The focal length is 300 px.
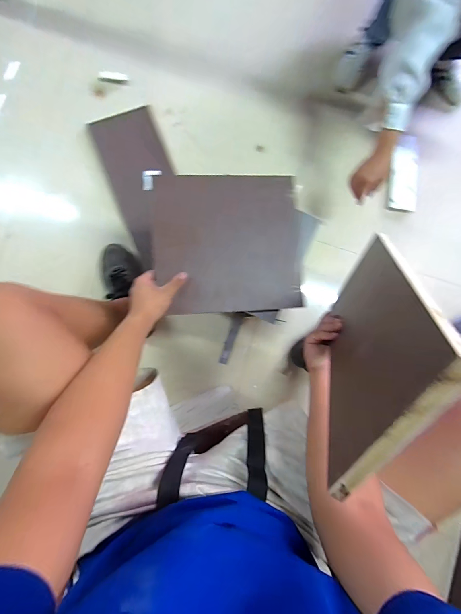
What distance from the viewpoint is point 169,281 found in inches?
22.47

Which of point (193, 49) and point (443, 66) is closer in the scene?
point (443, 66)

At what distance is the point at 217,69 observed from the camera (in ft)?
4.014

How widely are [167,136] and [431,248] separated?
1066 mm

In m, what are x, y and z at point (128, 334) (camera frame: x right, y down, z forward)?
(-0.155, 0.042, 0.460)

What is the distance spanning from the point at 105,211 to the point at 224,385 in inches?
26.98

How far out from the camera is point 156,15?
3.609 ft

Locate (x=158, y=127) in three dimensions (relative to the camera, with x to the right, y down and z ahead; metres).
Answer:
(-0.227, -0.567, 0.954)

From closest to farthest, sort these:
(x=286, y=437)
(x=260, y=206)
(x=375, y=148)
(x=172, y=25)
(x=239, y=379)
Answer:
(x=286, y=437) → (x=260, y=206) → (x=375, y=148) → (x=239, y=379) → (x=172, y=25)

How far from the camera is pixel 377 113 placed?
75.6cm

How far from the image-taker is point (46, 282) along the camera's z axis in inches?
37.03

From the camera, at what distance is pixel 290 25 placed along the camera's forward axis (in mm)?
1128

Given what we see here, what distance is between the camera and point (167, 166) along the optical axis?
36.68 inches

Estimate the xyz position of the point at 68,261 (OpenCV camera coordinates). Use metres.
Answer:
(-0.520, -0.147, 0.969)

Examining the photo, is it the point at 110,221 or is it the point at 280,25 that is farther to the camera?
the point at 280,25

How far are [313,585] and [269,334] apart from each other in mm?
686

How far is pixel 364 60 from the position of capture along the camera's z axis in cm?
97.9

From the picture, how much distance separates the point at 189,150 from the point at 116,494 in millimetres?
925

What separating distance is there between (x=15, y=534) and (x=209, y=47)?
1526 mm

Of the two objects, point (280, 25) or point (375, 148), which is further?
point (280, 25)

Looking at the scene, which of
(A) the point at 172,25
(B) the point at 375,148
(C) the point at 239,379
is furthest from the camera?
(A) the point at 172,25

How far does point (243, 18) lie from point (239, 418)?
4.646 ft

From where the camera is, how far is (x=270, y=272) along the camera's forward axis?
0.622 m
